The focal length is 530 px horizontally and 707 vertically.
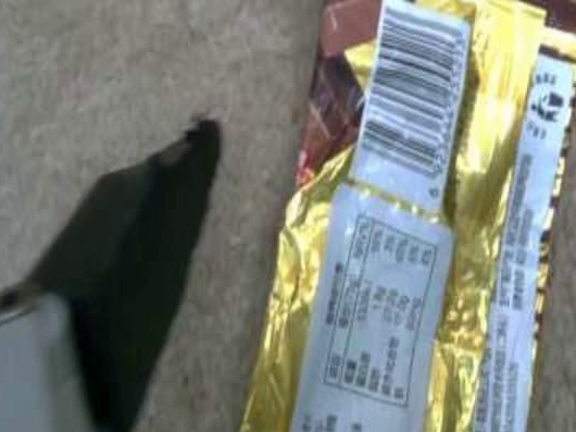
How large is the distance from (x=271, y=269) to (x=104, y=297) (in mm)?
67

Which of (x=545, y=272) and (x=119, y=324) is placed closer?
(x=119, y=324)

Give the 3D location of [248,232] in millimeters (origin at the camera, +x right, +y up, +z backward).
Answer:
(-10, -3, -143)

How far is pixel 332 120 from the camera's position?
0.135m

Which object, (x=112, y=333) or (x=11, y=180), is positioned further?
(x=11, y=180)

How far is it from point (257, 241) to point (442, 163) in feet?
0.167

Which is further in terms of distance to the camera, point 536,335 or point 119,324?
point 536,335

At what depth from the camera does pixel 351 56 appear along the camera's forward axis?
135mm

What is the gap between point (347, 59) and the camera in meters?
0.135

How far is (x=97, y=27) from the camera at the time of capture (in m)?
0.145

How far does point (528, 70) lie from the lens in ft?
0.437

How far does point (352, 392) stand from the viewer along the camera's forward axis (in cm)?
12.9

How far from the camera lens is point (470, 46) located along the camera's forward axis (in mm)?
134

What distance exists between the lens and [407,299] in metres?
0.131

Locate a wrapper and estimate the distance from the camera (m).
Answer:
(425,236), 0.133 m

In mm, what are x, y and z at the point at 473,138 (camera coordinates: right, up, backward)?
(49, 15, -134)
